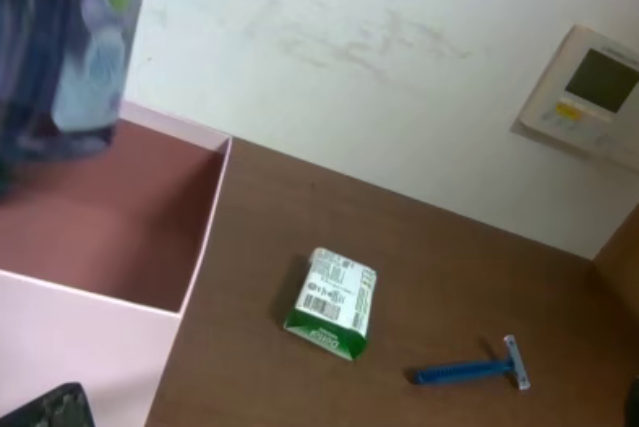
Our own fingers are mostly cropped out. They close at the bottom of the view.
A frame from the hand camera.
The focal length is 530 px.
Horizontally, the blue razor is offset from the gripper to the right.
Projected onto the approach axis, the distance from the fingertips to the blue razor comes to 10 inches.
